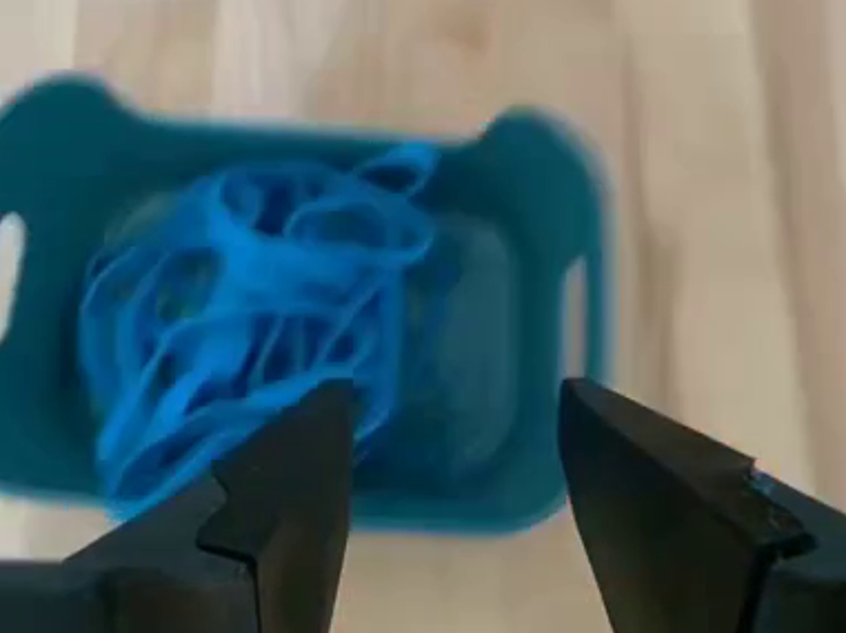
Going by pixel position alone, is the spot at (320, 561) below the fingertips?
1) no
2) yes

2

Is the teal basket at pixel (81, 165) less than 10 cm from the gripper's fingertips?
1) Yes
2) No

2

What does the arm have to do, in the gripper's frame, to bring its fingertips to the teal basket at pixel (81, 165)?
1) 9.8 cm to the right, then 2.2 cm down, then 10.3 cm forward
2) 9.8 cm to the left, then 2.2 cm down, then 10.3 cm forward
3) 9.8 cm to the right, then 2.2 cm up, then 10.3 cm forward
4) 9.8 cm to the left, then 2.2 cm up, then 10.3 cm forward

4

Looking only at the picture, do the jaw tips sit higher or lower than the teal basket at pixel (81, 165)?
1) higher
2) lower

2

